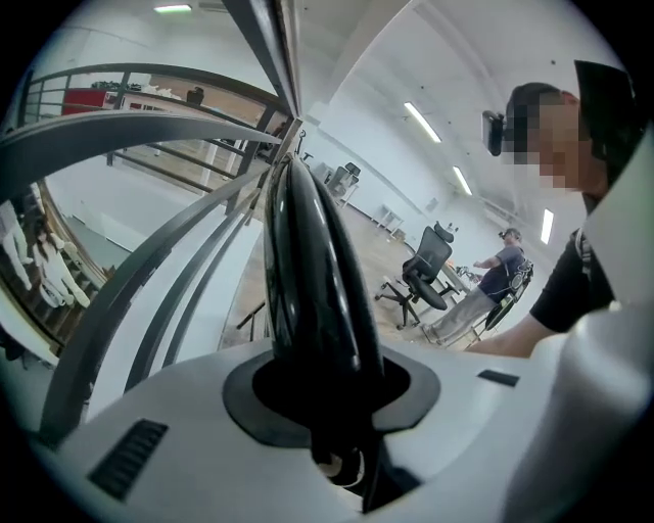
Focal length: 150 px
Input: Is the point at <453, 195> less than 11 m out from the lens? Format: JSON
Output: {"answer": true}
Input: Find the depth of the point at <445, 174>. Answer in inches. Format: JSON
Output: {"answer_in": 173.1}
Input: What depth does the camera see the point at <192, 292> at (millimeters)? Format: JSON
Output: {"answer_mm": 468}
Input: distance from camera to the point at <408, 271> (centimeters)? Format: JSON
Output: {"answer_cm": 155.3}
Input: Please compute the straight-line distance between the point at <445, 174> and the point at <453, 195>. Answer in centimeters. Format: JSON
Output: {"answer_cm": 115.5}
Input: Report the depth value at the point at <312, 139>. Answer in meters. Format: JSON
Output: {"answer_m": 3.587}
